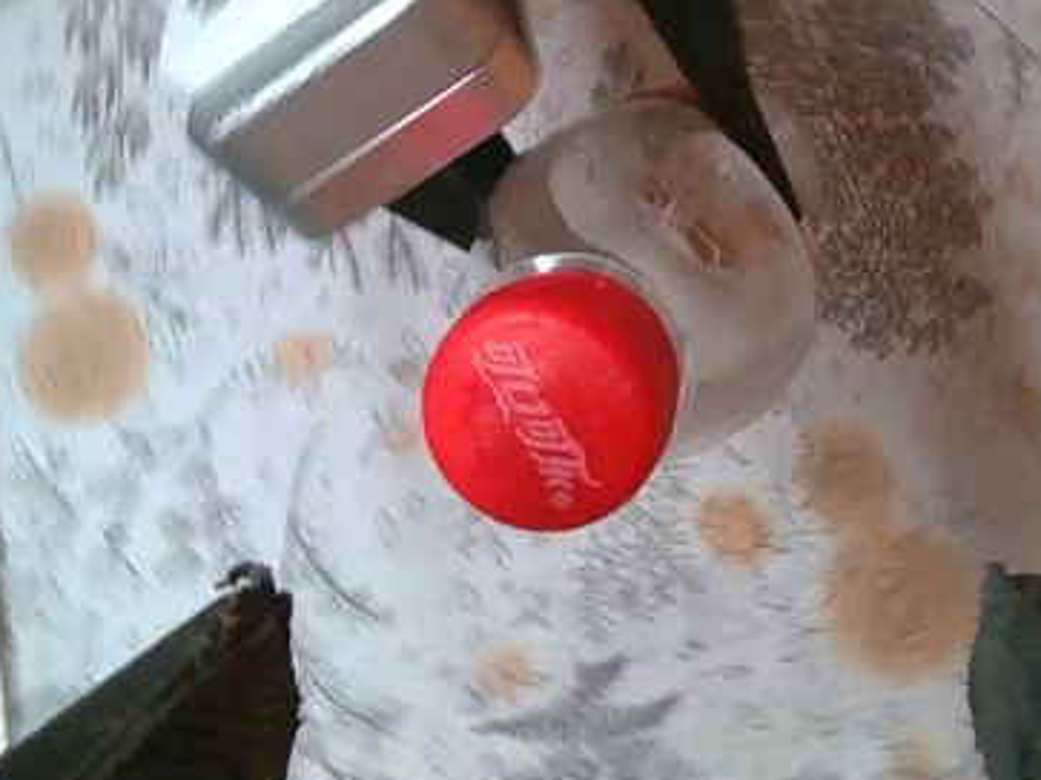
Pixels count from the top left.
Query: Can I get the width of the round red plastic screw cap?
[1] 57 mm
[2] 32 mm
Result: 2
Query: Could you estimate how far the round red plastic screw cap is from the camera?
[1] 60 mm
[2] 28 mm
[3] 13 mm
[4] 129 mm
Result: 4
